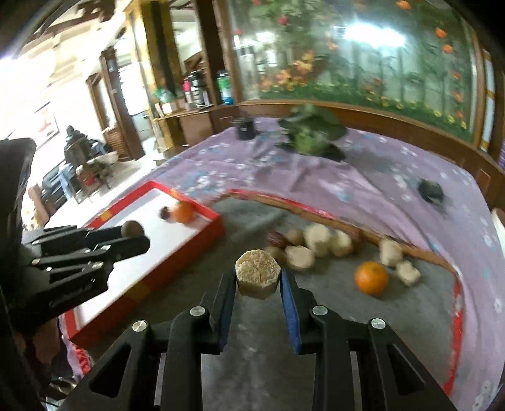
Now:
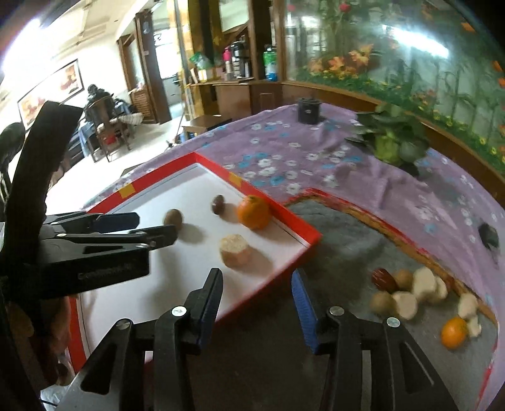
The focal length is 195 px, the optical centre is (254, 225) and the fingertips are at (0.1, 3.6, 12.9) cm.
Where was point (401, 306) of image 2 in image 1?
[294, 257]
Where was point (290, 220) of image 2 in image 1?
[204, 212]
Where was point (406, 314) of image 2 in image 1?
[300, 263]
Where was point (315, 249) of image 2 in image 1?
[224, 229]
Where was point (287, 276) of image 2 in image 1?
[191, 247]
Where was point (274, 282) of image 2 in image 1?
[178, 252]
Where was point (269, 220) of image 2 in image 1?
[194, 216]
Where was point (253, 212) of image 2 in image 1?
[181, 211]
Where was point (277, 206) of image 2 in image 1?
[196, 204]
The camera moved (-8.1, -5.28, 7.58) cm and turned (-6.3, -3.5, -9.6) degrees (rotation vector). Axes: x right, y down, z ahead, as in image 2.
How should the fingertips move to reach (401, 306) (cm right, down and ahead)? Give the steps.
In image 1: (294, 257)
Lens distortion: too large to triangulate
Estimated depth ~ 12.5 cm
Right of the camera ~ 13.1 cm
Down from the camera ~ 7.2 cm
From the fingertips = (right, down, depth) - fingertips = (13.1, 7.2, 12.5) - (0.1, 3.6, 12.9) = (13.0, 3.6, -0.4) cm
Between the fingers? no
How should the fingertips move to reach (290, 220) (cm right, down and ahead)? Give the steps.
In image 1: (204, 212)
Lens distortion: small
With the camera's turn undone = (204, 212) rotated by (6.3, 3.5, 9.6) degrees = (220, 183)
Parallax in x = 220 - 290 = -70 px
Pixels from centre = 220 - 254 = -34 px
Depth = (focal length * move right - pixels from centre * move ahead) / parallax = (195 * (-8.1) - (-34) * 7.58) / (-70) = (-1579.5 - (-257.72)) / (-70) = -1321.78 / (-70) = 18.9 cm
Right of the camera = (x - centre x) * depth / focal length = (290 - 254) * 18.9 / 195 = 3.5 cm
Down from the camera = (y - centre y) * depth / focal length = (220 - 225) * 18.9 / 195 = -0.5 cm
From the fingertips = (right, down, depth) - fingertips = (3.5, -0.5, 18.9) - (0.1, 3.6, 12.9) = (3.4, -4.1, 6.0) cm
Between the fingers? no
